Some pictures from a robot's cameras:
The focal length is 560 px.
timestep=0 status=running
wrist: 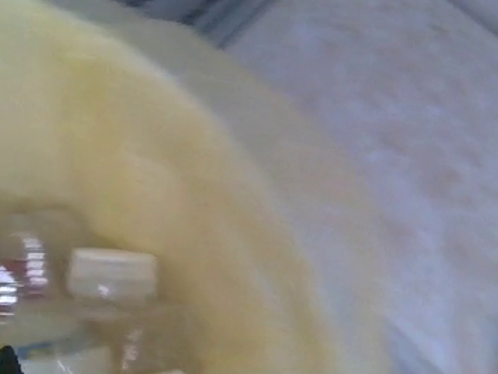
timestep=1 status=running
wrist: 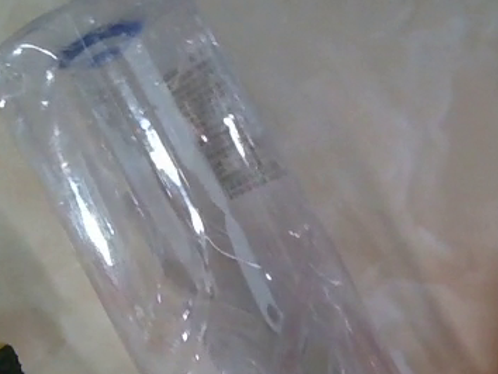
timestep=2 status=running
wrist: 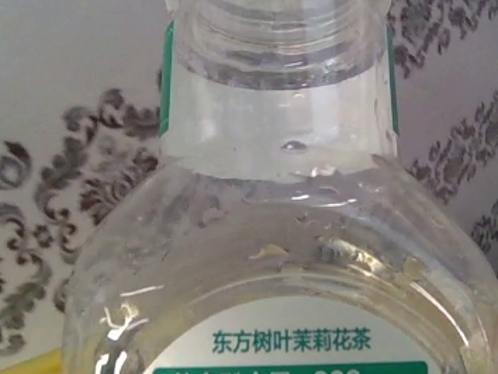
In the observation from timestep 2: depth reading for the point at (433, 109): 33.2cm
